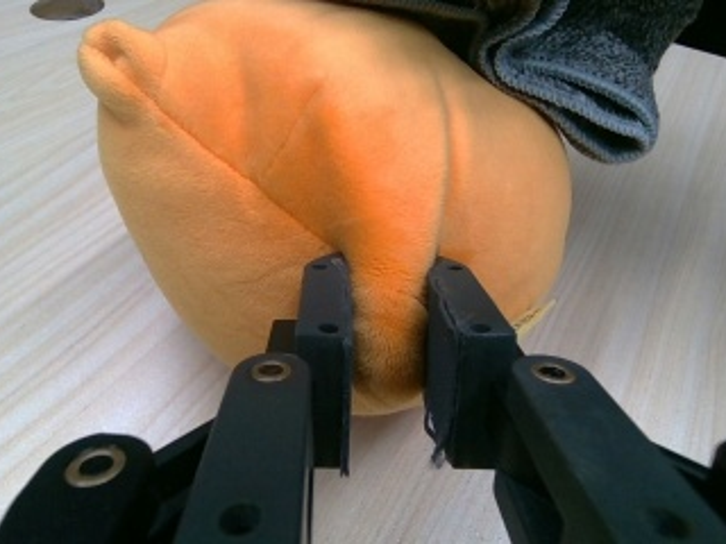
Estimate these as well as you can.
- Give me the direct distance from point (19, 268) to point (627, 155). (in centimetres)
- Approx. 22.0 centimetres.
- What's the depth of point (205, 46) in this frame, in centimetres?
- Approx. 10.3 centimetres.
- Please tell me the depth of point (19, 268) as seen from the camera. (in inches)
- Approx. 7.3 inches.
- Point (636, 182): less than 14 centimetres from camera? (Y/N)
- N.
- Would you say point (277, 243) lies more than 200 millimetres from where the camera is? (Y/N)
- N.
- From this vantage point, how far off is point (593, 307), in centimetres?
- Approx. 20.0 centimetres.
